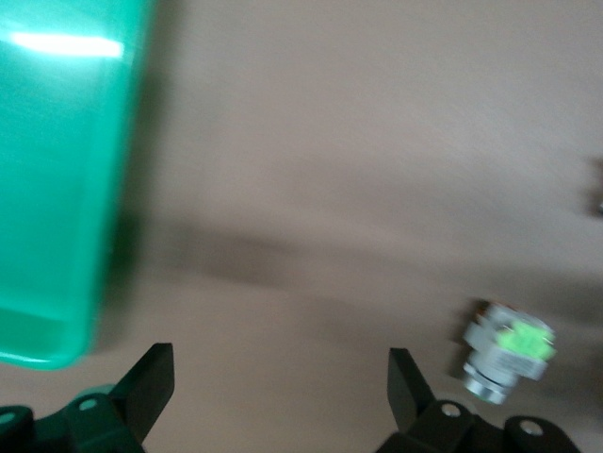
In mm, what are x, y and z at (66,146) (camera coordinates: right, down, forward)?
(-137, -48, 209)

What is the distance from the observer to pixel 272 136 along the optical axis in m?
0.21

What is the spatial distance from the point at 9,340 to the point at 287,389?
0.593 ft

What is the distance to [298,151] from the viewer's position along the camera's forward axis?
21.6 cm

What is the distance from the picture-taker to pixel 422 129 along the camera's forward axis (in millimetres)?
215

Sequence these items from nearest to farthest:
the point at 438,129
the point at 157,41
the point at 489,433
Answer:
the point at 489,433
the point at 157,41
the point at 438,129

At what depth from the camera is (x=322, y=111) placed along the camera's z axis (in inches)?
8.25

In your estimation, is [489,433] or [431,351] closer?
[489,433]

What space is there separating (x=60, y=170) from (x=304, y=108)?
0.15 m

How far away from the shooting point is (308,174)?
22.0 cm

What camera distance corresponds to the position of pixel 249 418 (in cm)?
27.0

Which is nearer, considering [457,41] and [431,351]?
[457,41]

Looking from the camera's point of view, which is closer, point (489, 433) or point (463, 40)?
point (489, 433)

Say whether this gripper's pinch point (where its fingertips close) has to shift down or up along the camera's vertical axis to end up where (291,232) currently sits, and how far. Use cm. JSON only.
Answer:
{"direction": "up", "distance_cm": 6.1}

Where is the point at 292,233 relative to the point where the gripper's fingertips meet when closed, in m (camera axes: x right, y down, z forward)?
(0.003, -0.060, 0.066)

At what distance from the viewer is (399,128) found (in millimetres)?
214

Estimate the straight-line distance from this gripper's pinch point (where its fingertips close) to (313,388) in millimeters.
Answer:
114

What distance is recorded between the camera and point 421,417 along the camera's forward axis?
0.340ft

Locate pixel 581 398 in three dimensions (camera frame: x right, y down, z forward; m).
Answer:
(0.214, 0.130, 0.280)

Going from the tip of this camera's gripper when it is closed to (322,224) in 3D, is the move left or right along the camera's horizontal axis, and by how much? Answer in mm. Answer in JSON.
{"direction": "right", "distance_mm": 22}

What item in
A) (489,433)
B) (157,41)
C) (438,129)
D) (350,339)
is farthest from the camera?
(350,339)

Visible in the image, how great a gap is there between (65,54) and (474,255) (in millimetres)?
269

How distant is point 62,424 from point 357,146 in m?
0.18

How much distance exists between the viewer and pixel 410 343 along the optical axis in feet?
0.84

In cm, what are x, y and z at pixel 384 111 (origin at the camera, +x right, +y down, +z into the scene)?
(4.7, -6.9, 21.1)

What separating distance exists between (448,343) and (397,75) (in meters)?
0.18

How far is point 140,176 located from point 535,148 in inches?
9.40
